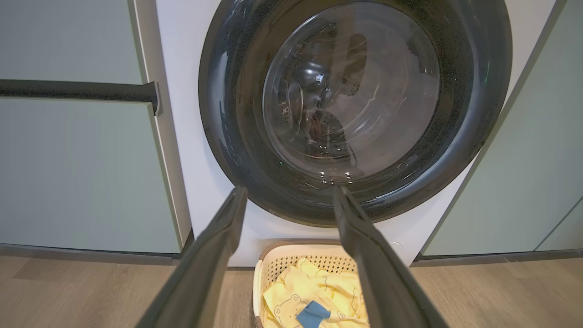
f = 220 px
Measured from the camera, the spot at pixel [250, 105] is 14.4 inches away.
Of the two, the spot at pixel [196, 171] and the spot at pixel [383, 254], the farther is the spot at pixel [196, 171].
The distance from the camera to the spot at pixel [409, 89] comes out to 14.9 inches.
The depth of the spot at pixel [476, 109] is 13.8 inches.
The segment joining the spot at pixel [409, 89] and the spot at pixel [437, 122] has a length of 2.9 inches.
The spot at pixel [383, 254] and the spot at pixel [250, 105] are 13.2 inches apart.
